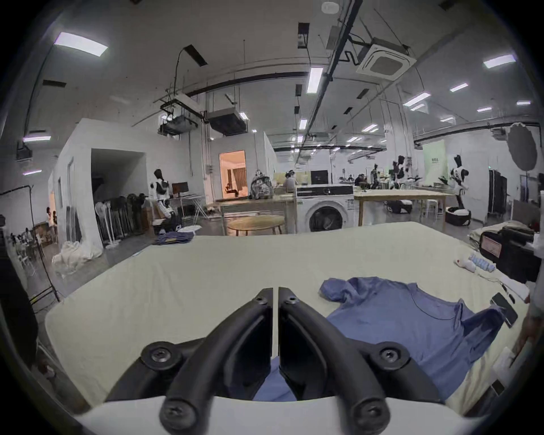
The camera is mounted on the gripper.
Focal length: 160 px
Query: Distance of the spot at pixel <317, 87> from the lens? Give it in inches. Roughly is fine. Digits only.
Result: 127
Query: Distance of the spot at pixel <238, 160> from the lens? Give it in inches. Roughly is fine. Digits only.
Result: 265
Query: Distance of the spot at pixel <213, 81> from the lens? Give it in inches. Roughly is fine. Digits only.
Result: 154
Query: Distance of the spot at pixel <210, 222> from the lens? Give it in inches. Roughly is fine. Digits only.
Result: 175
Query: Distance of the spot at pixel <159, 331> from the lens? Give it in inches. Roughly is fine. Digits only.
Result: 11
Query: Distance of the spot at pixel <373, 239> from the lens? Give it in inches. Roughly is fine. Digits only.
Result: 32
